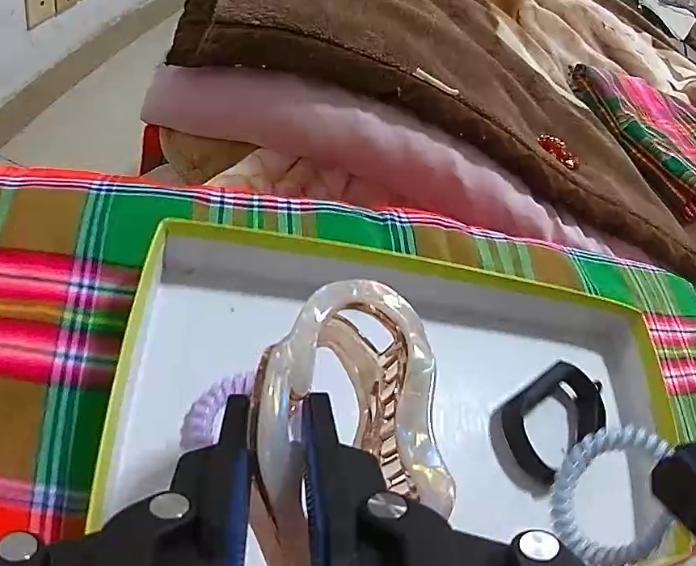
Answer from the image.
1. please estimate depth for pixel x=134, y=438
17.9 centimeters
2. Which has the larger depth value, pixel x=252, y=149 or pixel x=327, y=318?
Pixel x=252, y=149
3. Where along the depth axis is pixel x=90, y=472, counting from the camera?
16.5 centimeters
4. Give the depth of pixel x=228, y=386 relative to the camera.
20.1 centimeters
5. Pixel x=453, y=149 closer than 72 centimeters to the lens? Yes or no?
Yes
6. What depth would a depth sensor at the camera report for pixel x=400, y=350?
13.7 centimeters
